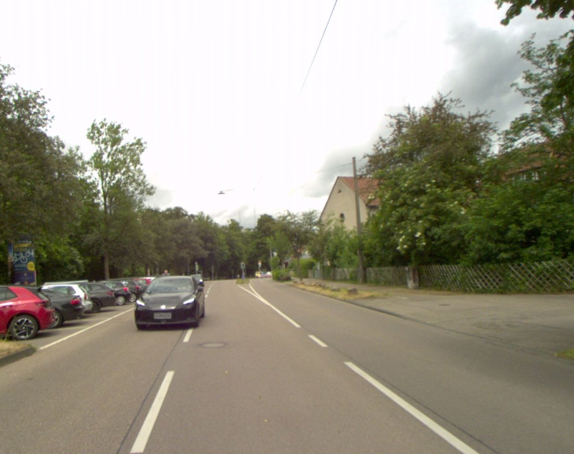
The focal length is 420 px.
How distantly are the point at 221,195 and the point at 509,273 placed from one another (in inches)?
784

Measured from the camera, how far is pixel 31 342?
9718 millimetres

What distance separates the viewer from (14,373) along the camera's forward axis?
6633 millimetres

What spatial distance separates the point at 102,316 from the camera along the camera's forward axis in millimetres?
16651

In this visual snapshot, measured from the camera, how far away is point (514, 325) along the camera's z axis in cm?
1098

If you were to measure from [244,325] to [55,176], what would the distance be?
496 inches

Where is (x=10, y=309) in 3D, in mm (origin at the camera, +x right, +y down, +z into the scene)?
(-7155, 2077, 9639)

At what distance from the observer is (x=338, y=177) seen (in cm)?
6810

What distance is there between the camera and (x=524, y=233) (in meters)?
17.6

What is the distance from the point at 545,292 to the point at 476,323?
674 cm

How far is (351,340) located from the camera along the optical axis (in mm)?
10068

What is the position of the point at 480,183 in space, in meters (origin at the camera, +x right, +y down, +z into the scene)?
(8.67, -1.88, 21.92)

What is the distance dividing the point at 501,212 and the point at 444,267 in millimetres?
3955

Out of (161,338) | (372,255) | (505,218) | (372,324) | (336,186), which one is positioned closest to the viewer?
(161,338)

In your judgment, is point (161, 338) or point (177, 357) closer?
point (177, 357)

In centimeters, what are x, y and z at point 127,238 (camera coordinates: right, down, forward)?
(-1466, 102, 3634)

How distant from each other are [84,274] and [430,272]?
108 ft

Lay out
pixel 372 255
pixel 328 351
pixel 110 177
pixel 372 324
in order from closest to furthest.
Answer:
pixel 328 351, pixel 372 324, pixel 372 255, pixel 110 177

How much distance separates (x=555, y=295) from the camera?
16682 millimetres

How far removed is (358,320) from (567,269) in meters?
8.05

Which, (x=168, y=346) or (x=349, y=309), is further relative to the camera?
(x=349, y=309)

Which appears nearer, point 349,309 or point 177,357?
point 177,357

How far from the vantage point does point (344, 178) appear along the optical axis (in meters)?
67.5
